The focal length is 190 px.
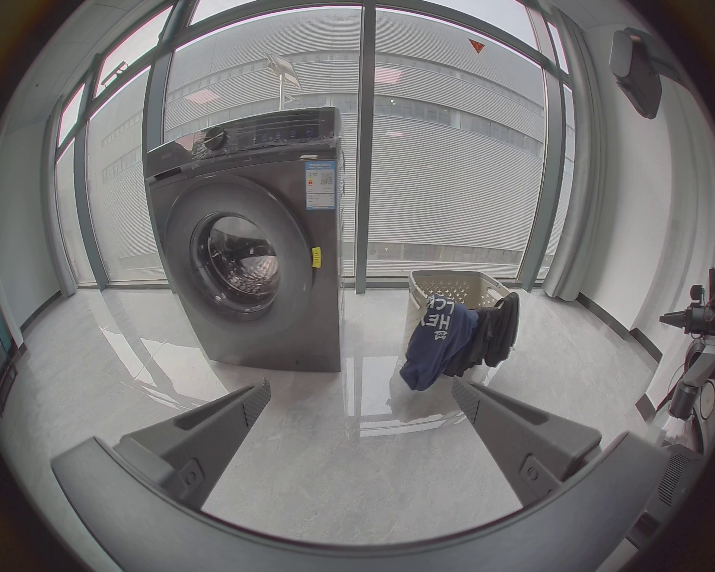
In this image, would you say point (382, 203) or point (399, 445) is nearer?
point (399, 445)

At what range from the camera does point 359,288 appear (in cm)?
127.1

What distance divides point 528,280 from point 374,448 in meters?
1.775

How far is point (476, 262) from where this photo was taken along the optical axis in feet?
4.633

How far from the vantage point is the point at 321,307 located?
564 millimetres

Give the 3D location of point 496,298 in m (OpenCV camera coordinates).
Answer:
(0.574, 0.053, 0.690)

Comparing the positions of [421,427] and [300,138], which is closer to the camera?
[300,138]

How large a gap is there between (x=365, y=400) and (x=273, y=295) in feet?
1.560

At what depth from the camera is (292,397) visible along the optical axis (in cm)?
62.0

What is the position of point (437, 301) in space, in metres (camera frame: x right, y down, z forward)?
(0.231, 0.044, 0.532)

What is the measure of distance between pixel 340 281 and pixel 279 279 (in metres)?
0.169

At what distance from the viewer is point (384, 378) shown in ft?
2.336

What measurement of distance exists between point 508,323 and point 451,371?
0.265 metres

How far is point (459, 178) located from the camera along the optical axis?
3.631ft

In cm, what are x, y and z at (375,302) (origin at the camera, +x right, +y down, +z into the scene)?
(11.4, 10.5, 120.4)

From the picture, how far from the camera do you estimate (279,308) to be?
529 millimetres

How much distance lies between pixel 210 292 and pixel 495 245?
1.827 m

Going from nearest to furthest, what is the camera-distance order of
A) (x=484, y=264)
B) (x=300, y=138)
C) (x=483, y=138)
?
(x=300, y=138)
(x=483, y=138)
(x=484, y=264)

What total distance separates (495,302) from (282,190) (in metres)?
0.854

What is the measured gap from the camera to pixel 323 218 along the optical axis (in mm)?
444

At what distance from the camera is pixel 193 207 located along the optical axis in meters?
0.403

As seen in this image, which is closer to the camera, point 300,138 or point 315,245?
point 300,138

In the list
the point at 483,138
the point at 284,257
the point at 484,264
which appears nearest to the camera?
the point at 284,257
